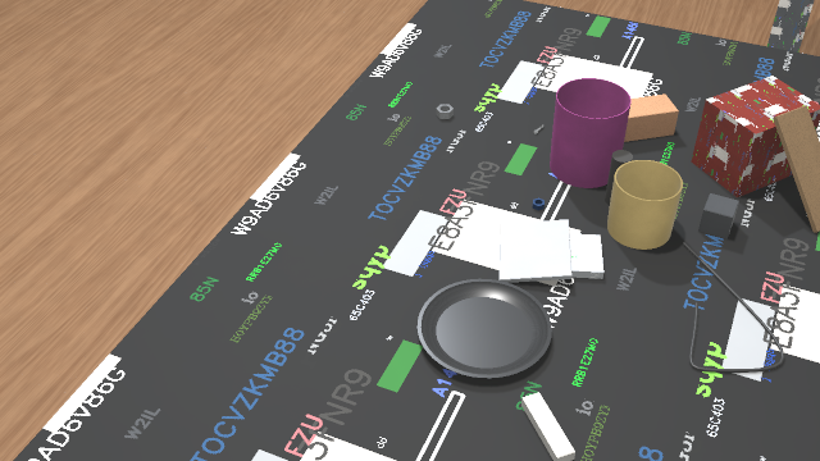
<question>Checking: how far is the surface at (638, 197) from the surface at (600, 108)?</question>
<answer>approximately 12.6 cm</answer>
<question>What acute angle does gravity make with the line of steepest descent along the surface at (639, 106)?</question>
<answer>approximately 90 deg</answer>
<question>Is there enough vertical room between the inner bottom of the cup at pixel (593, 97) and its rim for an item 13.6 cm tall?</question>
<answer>no</answer>
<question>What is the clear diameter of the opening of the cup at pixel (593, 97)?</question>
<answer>approximately 8.1 cm</answer>
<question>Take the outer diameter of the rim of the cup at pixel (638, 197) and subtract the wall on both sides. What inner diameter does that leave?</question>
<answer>approximately 6.7 cm</answer>
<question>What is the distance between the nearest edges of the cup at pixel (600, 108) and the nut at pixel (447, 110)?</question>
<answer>approximately 14.7 cm</answer>
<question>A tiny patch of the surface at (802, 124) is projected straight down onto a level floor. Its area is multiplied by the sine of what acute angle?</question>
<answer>approximately 44 deg</answer>
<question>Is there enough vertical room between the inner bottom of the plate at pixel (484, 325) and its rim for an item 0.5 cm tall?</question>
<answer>yes</answer>
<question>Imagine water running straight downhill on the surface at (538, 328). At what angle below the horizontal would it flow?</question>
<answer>approximately 25 deg</answer>
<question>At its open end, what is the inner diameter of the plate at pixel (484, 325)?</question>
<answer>approximately 12.3 cm</answer>
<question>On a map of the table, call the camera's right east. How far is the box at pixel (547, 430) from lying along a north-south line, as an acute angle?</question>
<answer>approximately 20 deg</answer>
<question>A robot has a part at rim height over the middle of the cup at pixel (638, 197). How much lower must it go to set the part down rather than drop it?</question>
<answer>approximately 6.3 cm</answer>
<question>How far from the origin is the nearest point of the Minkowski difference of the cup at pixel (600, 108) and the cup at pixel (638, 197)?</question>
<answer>approximately 4.4 cm</answer>
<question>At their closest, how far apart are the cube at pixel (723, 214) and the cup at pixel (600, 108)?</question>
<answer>approximately 11.0 cm</answer>
